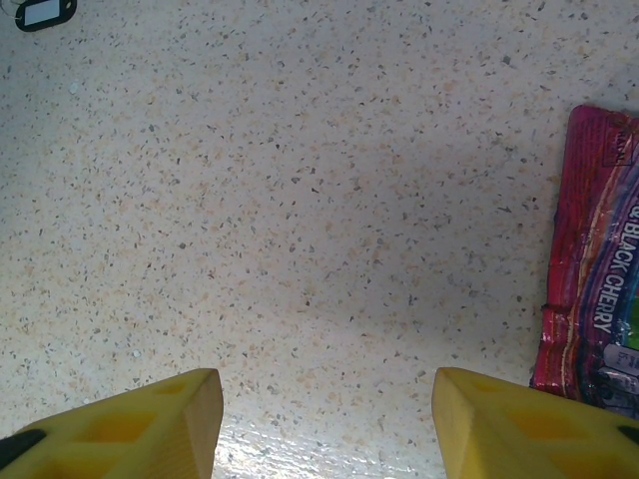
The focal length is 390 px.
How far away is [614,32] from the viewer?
0.163 m

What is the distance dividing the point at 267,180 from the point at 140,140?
0.286 ft

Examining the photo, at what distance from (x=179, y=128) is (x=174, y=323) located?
0.109 m

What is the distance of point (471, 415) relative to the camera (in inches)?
2.76

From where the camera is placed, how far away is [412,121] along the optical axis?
18.2cm

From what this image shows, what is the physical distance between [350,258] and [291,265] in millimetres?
30

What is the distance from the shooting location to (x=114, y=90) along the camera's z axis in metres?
0.238

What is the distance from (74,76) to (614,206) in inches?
11.86

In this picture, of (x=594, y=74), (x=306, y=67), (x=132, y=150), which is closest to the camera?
(x=594, y=74)

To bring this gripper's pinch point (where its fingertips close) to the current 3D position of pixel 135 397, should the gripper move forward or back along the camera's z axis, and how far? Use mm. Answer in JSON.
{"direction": "back", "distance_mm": 17}

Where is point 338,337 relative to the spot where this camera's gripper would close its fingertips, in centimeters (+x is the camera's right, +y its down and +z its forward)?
(0.7, 0.8, 8.5)

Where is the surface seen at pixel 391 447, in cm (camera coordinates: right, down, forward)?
(3.0, 8.7, 16.5)

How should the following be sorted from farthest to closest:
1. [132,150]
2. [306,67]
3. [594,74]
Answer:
1. [132,150]
2. [306,67]
3. [594,74]

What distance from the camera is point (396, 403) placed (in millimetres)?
167

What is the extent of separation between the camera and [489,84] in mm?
174

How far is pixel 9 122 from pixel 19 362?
15.9cm

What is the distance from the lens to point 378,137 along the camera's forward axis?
0.186 meters

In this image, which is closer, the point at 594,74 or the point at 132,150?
the point at 594,74

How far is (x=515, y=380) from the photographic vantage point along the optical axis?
6.12 inches

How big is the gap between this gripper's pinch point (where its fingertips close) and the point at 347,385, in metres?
0.086

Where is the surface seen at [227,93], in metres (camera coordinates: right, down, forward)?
(-0.052, -0.083, 0.214)

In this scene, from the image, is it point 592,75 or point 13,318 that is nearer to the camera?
point 592,75

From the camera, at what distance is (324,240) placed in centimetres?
18.6

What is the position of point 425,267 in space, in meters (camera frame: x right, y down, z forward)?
(0.046, 0.011, 0.171)

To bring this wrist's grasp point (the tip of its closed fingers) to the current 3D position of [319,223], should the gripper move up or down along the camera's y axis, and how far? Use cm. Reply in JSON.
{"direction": "up", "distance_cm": 4.4}

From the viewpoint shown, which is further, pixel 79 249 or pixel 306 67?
pixel 79 249

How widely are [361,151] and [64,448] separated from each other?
16.0cm
